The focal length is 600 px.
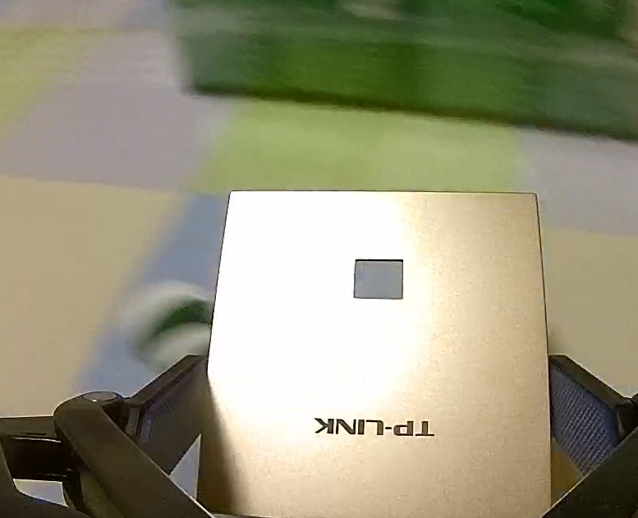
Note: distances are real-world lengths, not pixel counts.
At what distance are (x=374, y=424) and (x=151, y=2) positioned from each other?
426 millimetres

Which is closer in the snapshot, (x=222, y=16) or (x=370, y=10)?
(x=370, y=10)

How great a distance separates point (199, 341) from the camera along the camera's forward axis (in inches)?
8.70

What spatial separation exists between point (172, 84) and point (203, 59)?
0.039 meters

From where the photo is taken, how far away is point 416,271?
0.471 ft

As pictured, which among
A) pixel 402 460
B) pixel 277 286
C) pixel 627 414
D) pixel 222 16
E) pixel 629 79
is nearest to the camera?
pixel 627 414

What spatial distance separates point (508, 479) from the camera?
11.8 centimetres

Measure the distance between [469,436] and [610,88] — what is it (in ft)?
0.727

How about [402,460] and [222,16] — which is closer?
[402,460]

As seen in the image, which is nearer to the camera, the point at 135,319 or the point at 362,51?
the point at 135,319

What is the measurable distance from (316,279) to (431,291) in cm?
2.7

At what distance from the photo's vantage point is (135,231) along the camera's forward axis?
0.265 metres

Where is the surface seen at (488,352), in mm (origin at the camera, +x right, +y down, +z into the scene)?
(37, 21, 131)

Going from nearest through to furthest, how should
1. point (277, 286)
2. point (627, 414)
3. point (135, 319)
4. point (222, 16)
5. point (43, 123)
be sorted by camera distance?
1. point (627, 414)
2. point (277, 286)
3. point (135, 319)
4. point (222, 16)
5. point (43, 123)

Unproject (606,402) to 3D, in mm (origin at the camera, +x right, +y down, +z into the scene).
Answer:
(50, 26, 99)

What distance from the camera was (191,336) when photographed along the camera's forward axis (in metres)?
0.223

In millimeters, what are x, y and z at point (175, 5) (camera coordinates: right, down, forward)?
(-79, -133, 302)

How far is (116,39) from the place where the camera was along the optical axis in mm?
405

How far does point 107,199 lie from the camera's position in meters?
0.282

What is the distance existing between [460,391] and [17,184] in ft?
0.854

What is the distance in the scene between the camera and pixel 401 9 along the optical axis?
10.74 inches

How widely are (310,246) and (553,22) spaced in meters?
0.186

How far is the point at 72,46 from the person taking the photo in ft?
1.328
